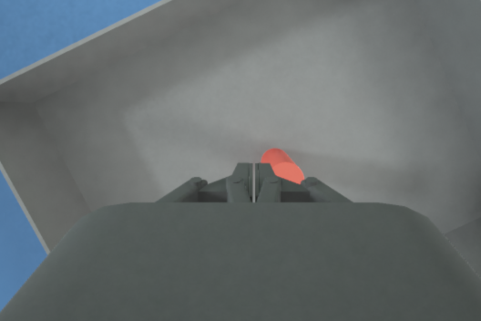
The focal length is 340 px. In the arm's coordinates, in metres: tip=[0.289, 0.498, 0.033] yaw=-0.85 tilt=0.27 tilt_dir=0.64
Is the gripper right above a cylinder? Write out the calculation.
Cylinder: at (282, 165)
Spot straight below the gripper: (250, 152)
Offset right in the image ≈ 0.018 m
Offset up in the image ≈ 0.002 m
Image right, in the arm's axes = (cos(yaw), sin(yaw)) = (cos(-0.85), sin(-0.85)) = (0.660, -0.751)
Image up, in the arm's axes = (-sin(yaw), cos(yaw)) = (0.751, 0.660)
Move = offset right × image right + offset up × image up = 0.018 × (0.660, -0.751) + 0.002 × (0.751, 0.660) = (0.013, -0.012) m
New position = tip + move = (0.289, 0.498) + (0.013, -0.012) = (0.302, 0.486) m
Length of the move = √(0.013² + (-0.012)²) = 0.018 m
Lined up (within 0.02 m)? 0.018 < 0.02, so yes
